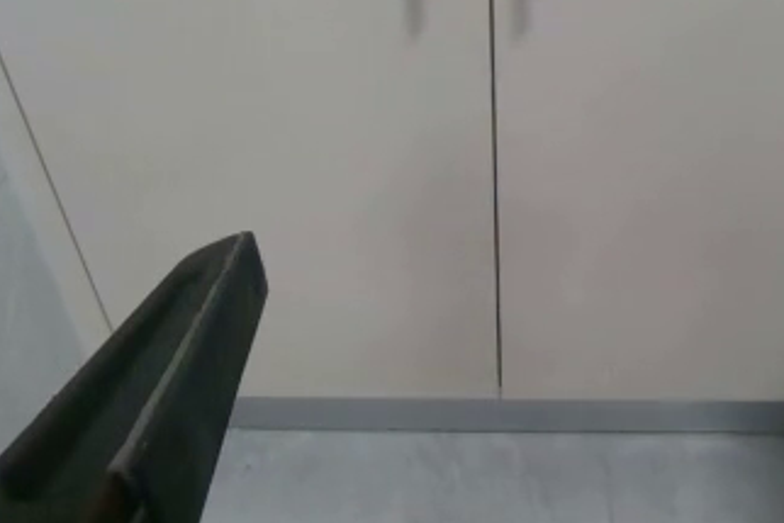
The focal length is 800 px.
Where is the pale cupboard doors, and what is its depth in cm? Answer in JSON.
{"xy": [483, 110], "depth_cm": 66.7}
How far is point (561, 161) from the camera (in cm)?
69.6
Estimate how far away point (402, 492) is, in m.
0.929
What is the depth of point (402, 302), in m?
0.805
